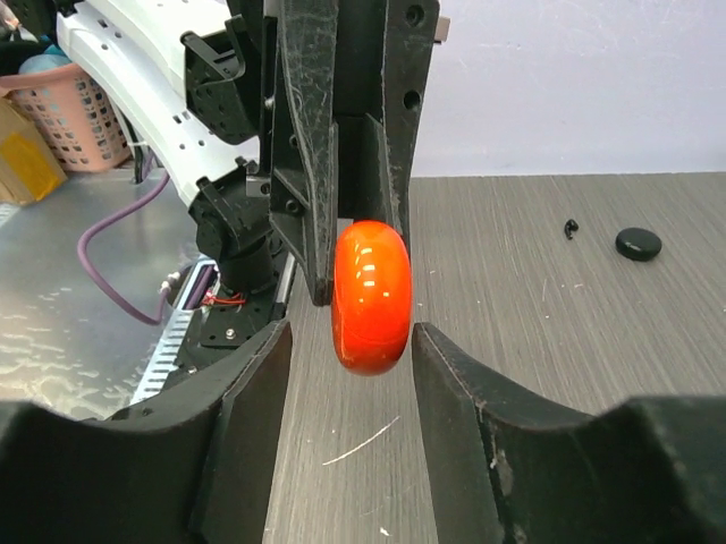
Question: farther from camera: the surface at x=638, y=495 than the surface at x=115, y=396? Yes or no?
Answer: No.

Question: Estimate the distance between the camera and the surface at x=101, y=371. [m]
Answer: 0.455 m.

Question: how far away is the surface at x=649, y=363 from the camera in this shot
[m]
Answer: 0.424 m.

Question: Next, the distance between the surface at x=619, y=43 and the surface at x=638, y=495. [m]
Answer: 0.739 m.

